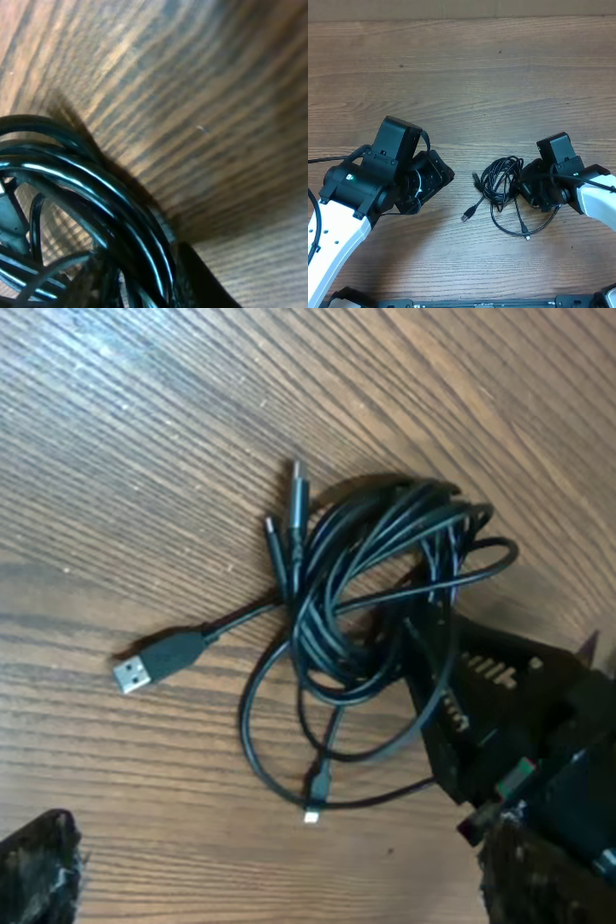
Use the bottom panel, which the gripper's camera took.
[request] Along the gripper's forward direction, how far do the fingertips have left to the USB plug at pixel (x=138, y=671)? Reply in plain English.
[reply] The approach depth from the fingertips to the USB plug at pixel (x=138, y=671) is about 15.6 cm.
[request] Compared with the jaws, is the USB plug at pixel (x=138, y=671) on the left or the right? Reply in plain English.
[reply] Aligning the TCP with the USB plug at pixel (x=138, y=671) requires a shift to the left.
